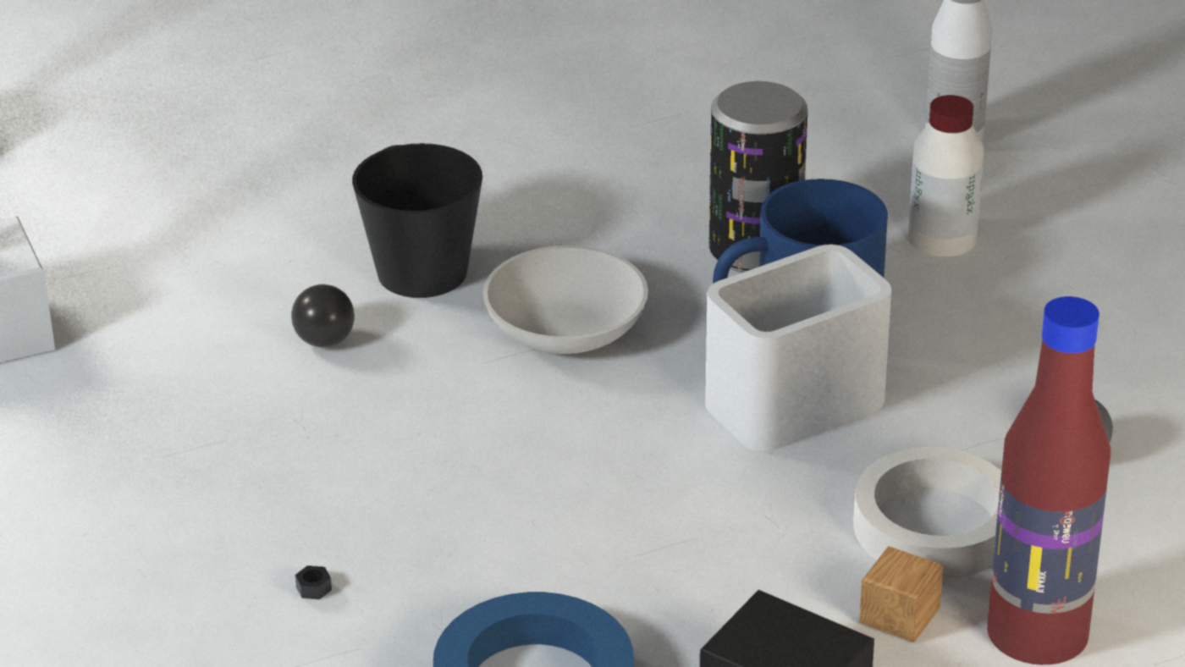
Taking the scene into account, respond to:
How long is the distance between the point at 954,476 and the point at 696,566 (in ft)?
0.588

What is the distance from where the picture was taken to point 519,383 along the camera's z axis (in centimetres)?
192.4

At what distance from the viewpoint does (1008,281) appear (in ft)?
6.614

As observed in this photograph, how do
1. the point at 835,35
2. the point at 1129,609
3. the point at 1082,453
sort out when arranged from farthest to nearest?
the point at 835,35 > the point at 1129,609 > the point at 1082,453

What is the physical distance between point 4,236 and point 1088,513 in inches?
30.06

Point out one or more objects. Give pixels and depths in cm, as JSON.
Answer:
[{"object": "bin", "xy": [796, 347], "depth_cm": 182.5}]

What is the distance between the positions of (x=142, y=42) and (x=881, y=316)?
0.736 meters

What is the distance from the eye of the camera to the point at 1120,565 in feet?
5.796

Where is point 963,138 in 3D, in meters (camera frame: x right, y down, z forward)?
(0.256, -0.134, 1.997)

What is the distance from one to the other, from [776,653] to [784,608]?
1.56 inches

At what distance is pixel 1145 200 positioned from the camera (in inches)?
82.64

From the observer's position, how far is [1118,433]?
187.3 centimetres

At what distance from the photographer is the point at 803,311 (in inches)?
75.08

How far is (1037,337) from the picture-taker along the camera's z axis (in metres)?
1.961

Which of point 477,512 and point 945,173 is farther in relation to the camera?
point 945,173

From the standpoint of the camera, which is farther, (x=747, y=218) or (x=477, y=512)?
(x=747, y=218)

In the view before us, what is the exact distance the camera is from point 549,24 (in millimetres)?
2318

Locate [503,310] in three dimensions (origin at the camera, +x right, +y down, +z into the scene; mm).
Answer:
(-61, -16, 1970)
